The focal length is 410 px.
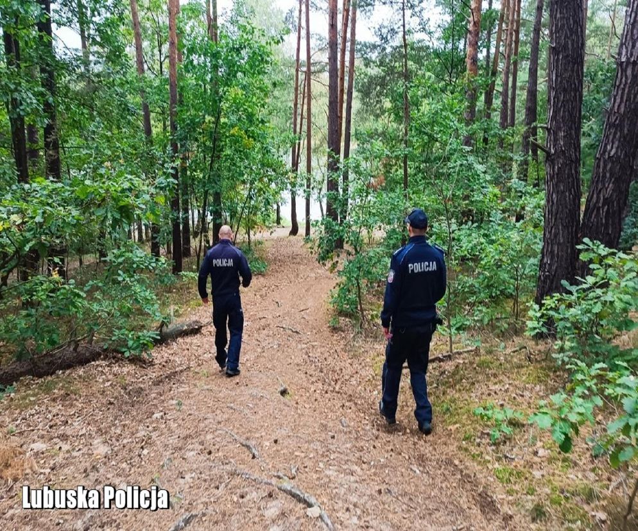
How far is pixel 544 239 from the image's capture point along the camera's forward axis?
5762mm

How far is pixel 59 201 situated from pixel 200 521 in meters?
3.82

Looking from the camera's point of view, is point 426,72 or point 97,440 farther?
point 426,72

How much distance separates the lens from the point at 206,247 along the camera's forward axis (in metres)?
16.3

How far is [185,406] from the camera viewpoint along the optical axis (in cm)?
500

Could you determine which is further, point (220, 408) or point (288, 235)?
point (288, 235)

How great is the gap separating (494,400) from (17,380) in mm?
6249

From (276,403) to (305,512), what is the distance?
82.1 inches

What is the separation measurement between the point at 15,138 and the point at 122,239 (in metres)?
4.84

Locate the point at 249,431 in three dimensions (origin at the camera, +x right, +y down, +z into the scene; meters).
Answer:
(-0.71, 1.70, 4.24)

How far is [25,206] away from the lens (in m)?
4.30

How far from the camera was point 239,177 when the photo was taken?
14211mm

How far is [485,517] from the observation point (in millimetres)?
3180

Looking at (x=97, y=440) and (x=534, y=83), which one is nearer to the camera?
(x=97, y=440)

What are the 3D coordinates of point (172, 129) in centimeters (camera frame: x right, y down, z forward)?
(-480, -444, 1352)

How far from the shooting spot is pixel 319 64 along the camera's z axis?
26.5 meters

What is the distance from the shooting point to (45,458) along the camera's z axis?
3936 mm

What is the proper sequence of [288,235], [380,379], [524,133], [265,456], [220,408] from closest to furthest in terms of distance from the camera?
[265,456]
[220,408]
[380,379]
[524,133]
[288,235]

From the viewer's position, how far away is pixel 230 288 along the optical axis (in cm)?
598

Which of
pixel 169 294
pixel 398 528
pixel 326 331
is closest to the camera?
pixel 398 528

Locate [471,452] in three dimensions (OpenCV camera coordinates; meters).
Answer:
(1.49, 1.83, 4.04)

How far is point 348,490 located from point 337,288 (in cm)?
835

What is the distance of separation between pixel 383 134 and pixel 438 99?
900 centimetres
